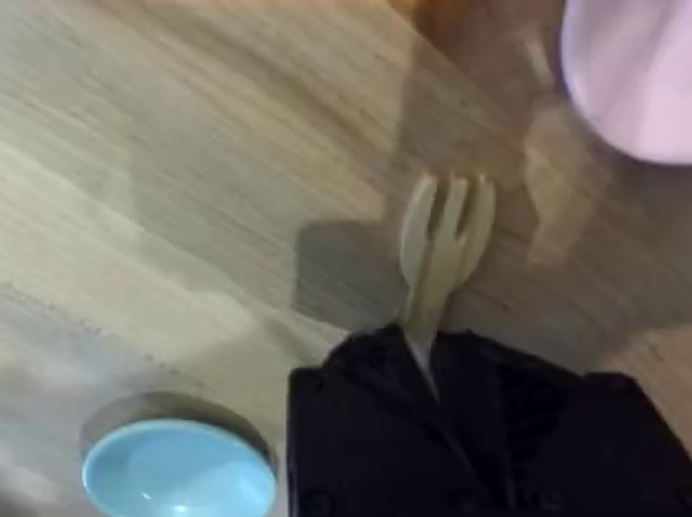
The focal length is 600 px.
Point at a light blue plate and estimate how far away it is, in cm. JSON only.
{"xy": [178, 478], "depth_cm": 25.2}
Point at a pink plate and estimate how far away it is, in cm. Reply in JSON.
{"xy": [686, 68], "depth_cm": 14.5}
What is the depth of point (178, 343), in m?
0.212
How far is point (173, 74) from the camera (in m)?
0.155
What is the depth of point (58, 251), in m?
0.189
